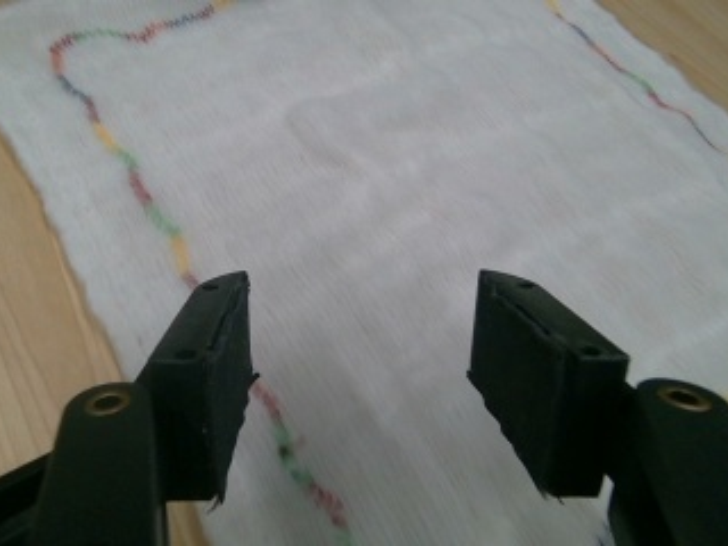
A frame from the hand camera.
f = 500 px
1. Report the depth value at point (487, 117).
20.5 centimeters
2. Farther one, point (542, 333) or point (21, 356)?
Point (21, 356)
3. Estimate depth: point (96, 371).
12.3 centimeters
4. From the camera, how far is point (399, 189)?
17.6 centimeters
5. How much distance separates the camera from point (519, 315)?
8.4 centimeters
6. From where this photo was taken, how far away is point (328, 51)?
20.2 centimeters
